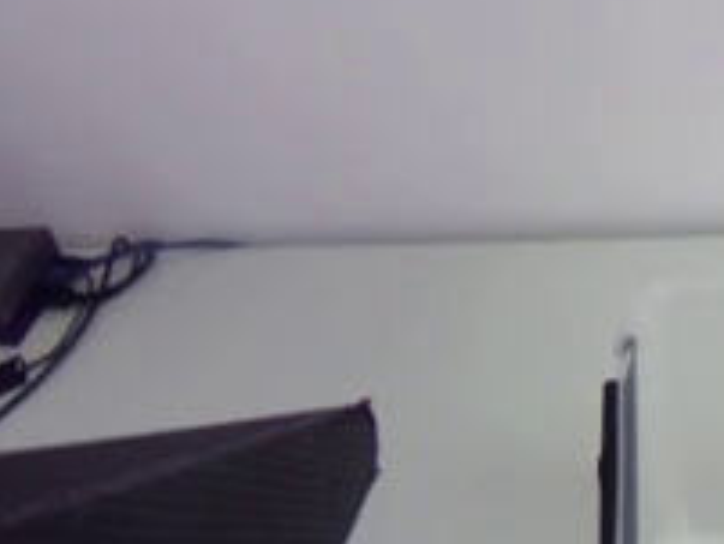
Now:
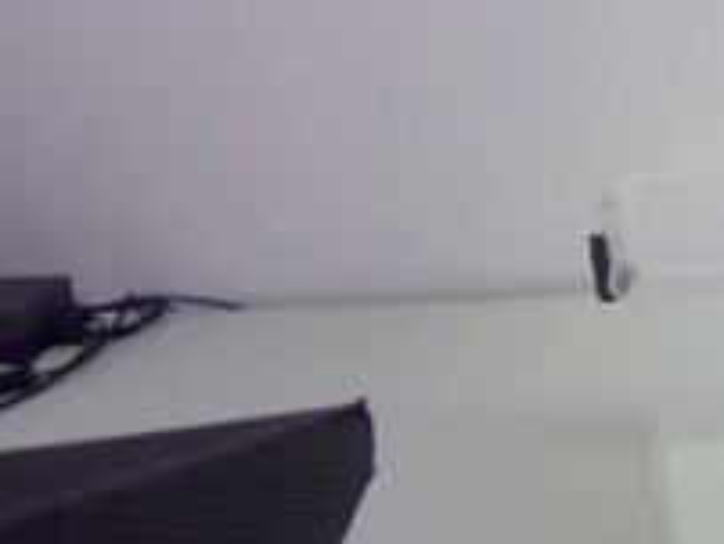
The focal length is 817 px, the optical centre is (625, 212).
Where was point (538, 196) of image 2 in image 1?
[567, 136]
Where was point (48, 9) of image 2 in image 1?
out of view
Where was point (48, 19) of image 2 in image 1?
out of view
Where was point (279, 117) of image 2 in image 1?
[251, 50]
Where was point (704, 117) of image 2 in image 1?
out of view
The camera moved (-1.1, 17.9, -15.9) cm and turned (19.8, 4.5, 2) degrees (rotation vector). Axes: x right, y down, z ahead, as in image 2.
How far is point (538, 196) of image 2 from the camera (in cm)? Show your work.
Match in image 1: (567, 136)
Lens distortion: small
Corrected for the turn = (567, 136) rotated by (-19.8, -4.5, -2) degrees = (501, 427)
Disparity in y = 427 − 196 = 231 px
Pixels from centre = 427 − 212 = 215 px
Depth = (focal length × move down − pixels from centre × move ahead) ÷ disparity = (817 × 17.9 − 215 × (-15.9)) ÷ 231 = (14624.3 − (-3418.5)) ÷ 231 = 18042.8 ÷ 231 = 78.1 cm
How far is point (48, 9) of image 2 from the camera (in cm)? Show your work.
Match in image 1: out of view, so can't triangulate
Depth ≈ 67.9 cm
